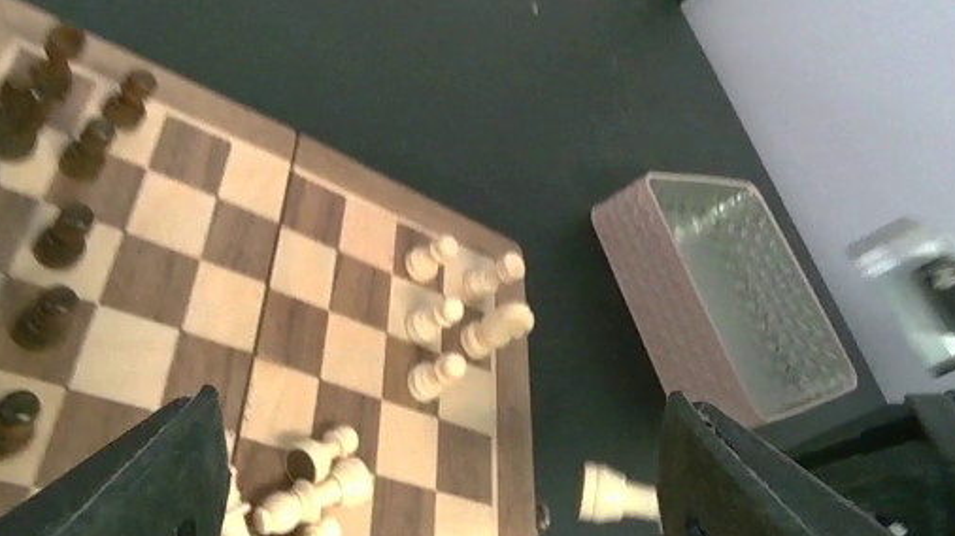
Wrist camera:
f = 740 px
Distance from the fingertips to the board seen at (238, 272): 21 cm.
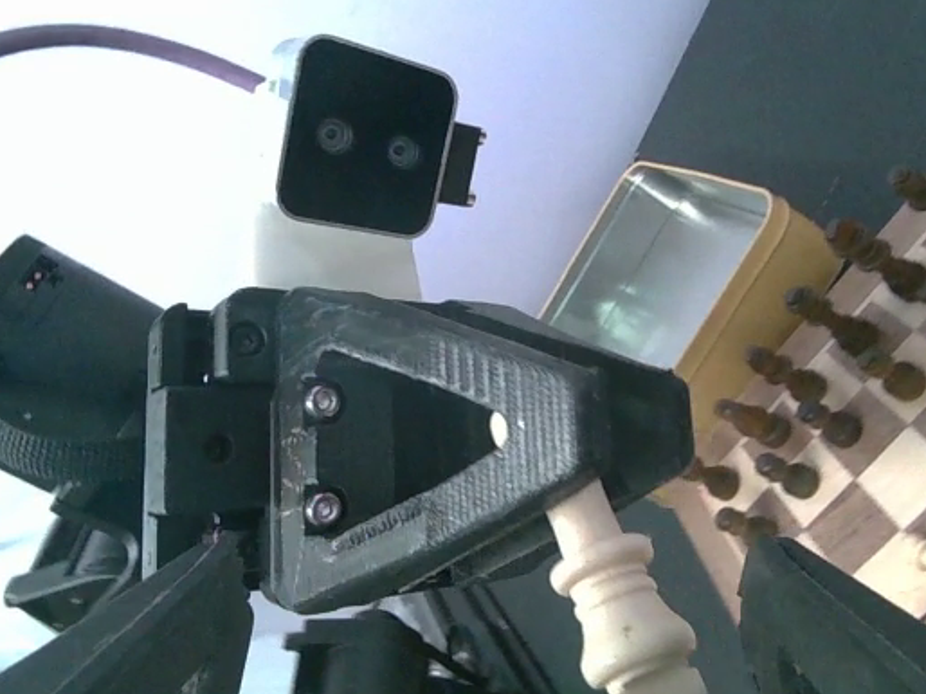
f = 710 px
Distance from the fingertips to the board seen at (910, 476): 24 cm.
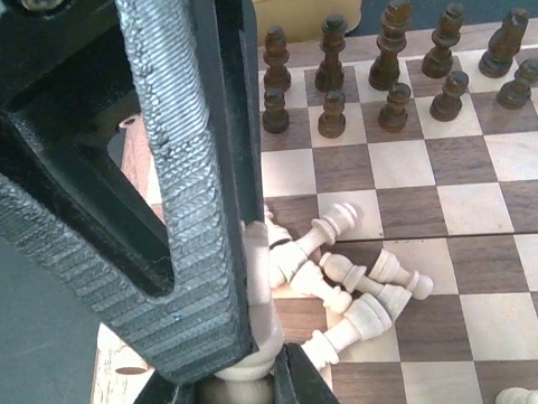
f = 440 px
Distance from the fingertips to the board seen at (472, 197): 18 cm.
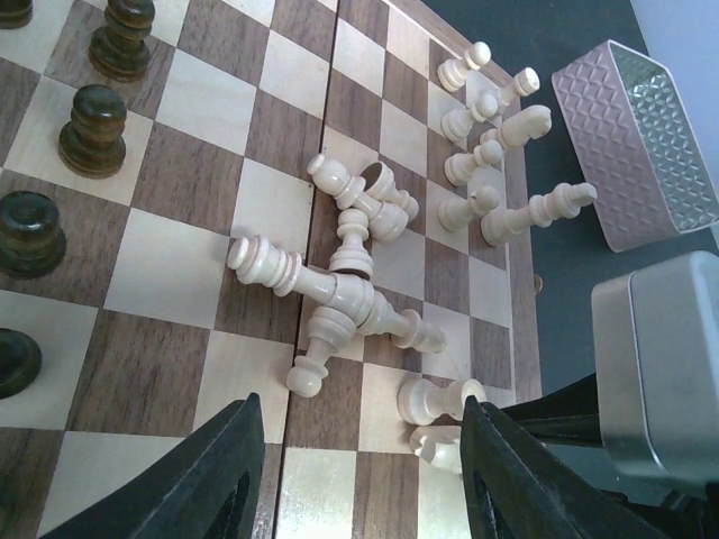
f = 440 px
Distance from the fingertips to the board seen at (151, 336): 7 cm.
